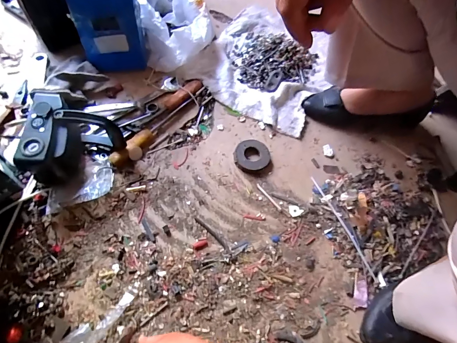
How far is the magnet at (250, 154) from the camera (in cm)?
54.5
